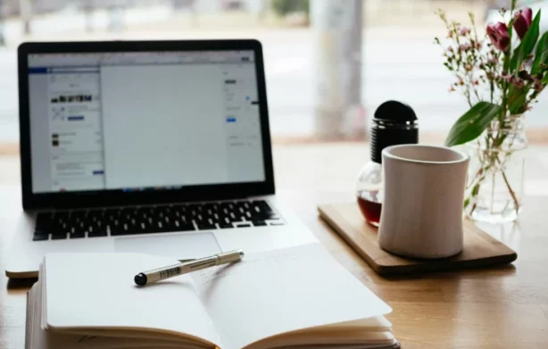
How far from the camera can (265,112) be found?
1.16 metres

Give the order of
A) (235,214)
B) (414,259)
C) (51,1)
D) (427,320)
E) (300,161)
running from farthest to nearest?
(51,1) > (300,161) > (235,214) > (414,259) > (427,320)

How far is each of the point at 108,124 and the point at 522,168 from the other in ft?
2.25

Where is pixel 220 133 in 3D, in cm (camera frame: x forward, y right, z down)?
(115, -9, -7)

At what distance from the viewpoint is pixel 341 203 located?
113cm

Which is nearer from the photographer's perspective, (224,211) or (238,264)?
(238,264)

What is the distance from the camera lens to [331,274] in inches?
30.1

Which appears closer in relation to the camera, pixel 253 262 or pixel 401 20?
pixel 253 262

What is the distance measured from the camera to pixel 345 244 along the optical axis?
3.28ft

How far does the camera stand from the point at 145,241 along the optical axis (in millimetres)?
958

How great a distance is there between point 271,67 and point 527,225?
4.55 meters

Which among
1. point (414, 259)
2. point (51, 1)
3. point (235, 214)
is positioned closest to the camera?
point (414, 259)

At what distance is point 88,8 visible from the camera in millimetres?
5188

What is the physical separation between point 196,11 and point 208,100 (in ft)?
14.8

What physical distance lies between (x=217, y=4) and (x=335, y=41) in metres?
1.47

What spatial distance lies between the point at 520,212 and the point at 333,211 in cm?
33

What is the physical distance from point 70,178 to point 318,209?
42 centimetres

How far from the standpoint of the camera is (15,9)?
17.2 ft

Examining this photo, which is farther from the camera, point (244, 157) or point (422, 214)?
point (244, 157)

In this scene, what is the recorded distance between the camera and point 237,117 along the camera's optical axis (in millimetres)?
1153

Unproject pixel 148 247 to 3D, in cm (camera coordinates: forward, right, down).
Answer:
(93, -18, 10)

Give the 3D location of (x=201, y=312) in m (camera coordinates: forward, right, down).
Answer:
(0.66, -0.07, 0.14)

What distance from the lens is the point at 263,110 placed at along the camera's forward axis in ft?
3.80
